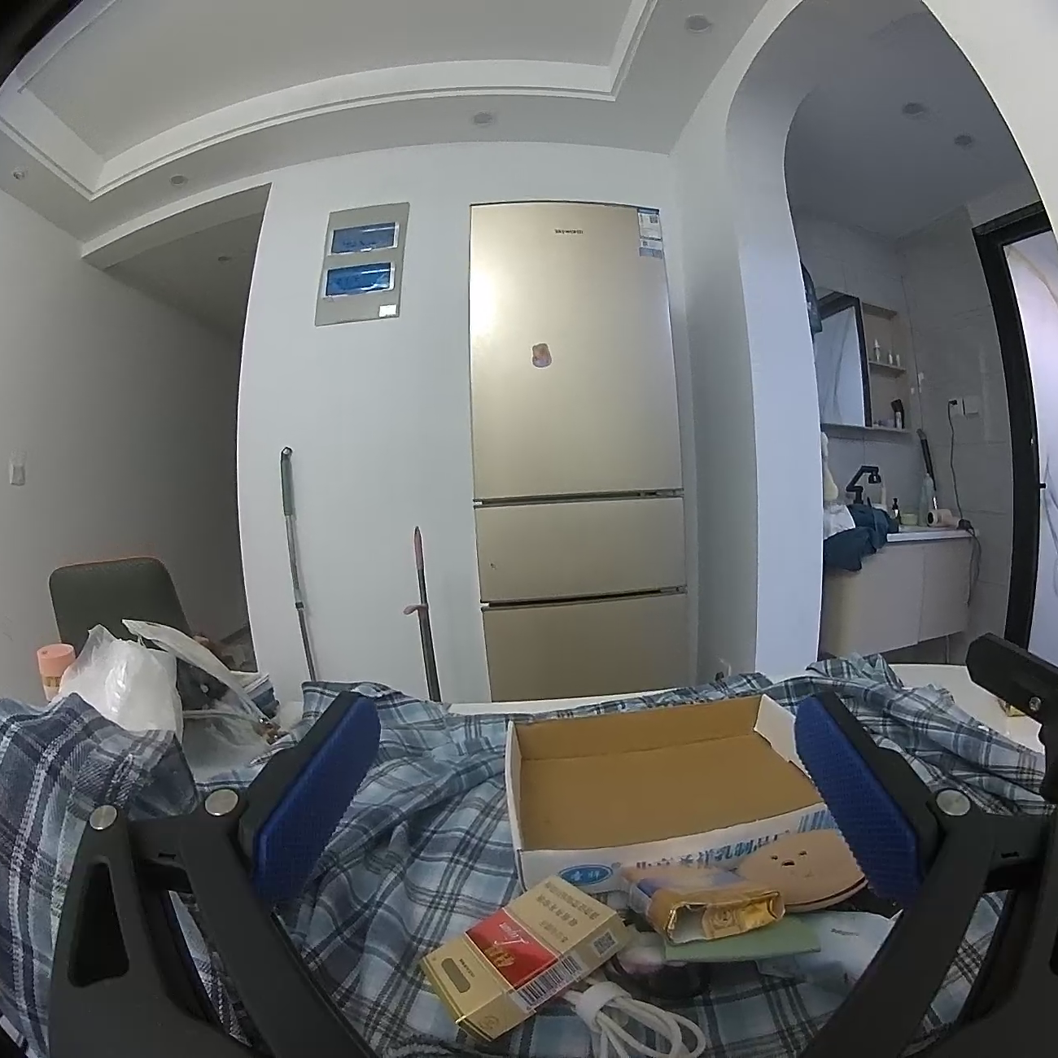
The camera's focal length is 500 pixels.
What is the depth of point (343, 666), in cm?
161.8
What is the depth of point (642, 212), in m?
1.161
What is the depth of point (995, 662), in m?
0.126
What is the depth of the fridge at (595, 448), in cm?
124.8
